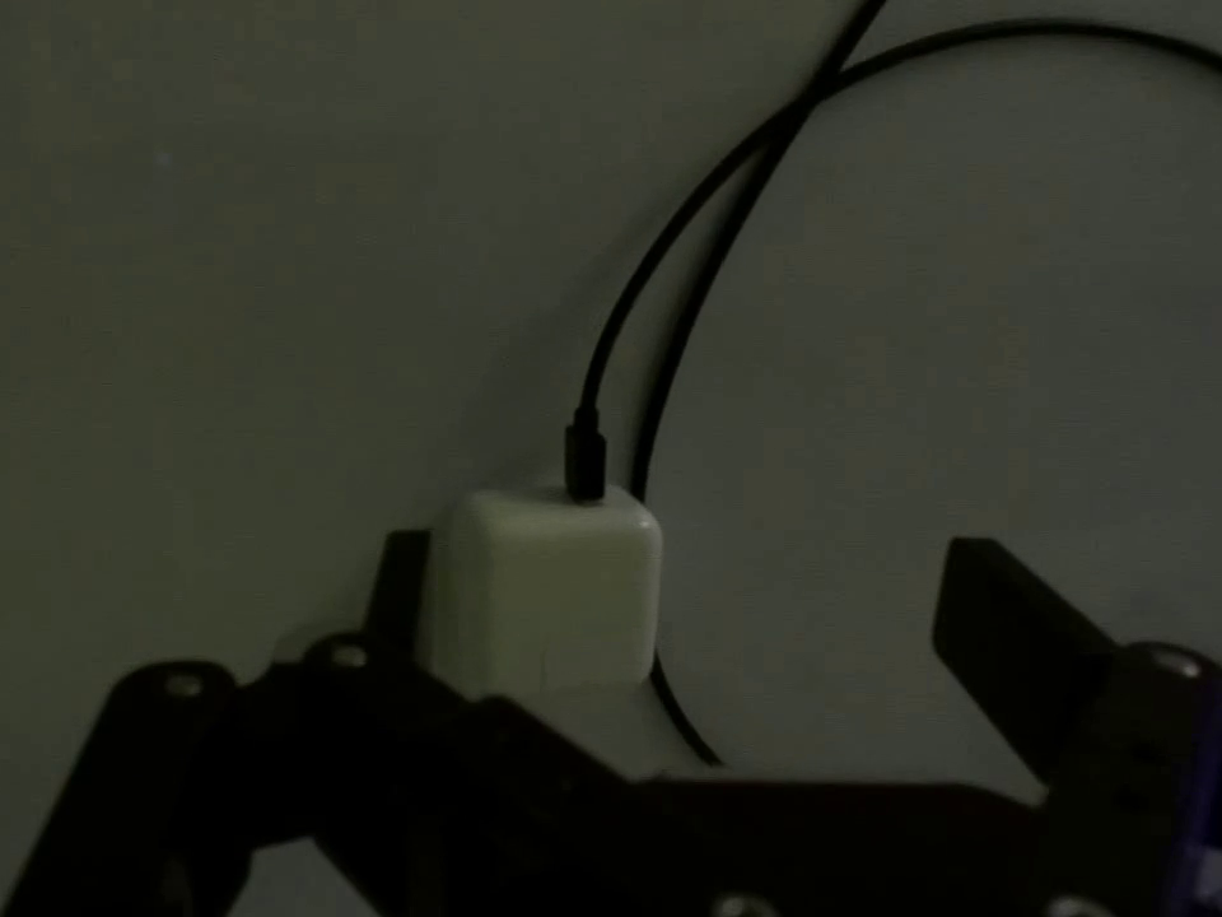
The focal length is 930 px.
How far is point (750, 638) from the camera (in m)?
0.252
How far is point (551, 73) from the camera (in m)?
0.197
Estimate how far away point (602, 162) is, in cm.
20.6
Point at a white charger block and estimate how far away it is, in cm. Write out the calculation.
Location: (545, 562)
Edges: (536, 490), (542, 690)
Size in pixels = sqrt((542 - 536)^2 + (690 - 490)^2) = 200 px
Actual size: about 4.3 cm
Depth = focal length * actual size / size in pixels = 930 * 4.3 / 200 = 20.0 cm
